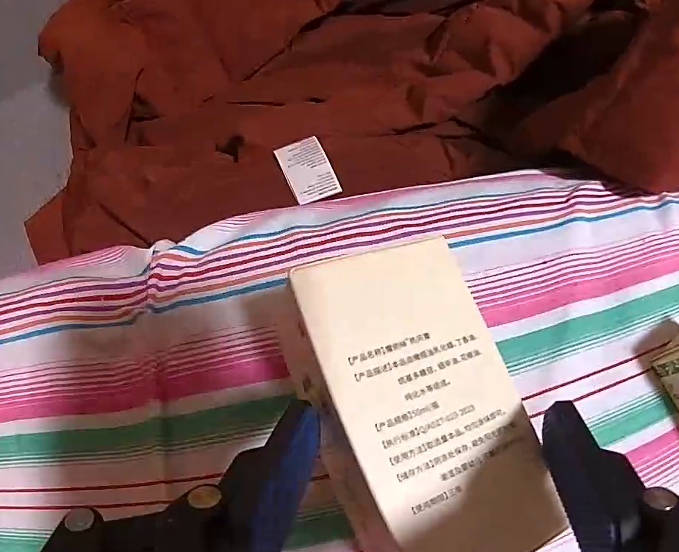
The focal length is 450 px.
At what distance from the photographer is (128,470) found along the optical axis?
0.507 feet

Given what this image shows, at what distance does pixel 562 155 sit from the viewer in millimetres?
257

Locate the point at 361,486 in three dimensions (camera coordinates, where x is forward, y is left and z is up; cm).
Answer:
(10.7, -0.4, -5.4)

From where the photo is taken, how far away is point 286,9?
1.430 ft

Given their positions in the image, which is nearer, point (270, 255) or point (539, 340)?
point (539, 340)

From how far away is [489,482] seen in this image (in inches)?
4.09

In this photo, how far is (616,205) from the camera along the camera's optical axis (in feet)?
0.689

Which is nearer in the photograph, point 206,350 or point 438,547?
point 438,547

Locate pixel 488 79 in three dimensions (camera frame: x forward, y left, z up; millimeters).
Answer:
(356, -125, 176)

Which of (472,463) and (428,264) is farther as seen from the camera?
(428,264)

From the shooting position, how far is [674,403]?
158 millimetres

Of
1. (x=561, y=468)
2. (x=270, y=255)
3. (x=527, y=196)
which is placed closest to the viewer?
(x=561, y=468)

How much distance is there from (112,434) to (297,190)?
0.673ft

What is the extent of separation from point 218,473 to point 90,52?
1.418ft

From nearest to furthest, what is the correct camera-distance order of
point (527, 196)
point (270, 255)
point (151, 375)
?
point (151, 375) → point (270, 255) → point (527, 196)

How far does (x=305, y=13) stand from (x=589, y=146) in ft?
1.151

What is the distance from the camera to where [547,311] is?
0.178m

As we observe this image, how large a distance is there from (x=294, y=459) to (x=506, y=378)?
0.063 m

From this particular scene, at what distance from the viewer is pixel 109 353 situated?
0.573 feet

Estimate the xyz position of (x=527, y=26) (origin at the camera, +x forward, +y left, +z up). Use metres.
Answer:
(0.348, -0.164, 0.238)

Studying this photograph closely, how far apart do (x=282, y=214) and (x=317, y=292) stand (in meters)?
0.110

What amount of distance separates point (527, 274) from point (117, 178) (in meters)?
0.293

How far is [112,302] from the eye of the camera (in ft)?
0.617
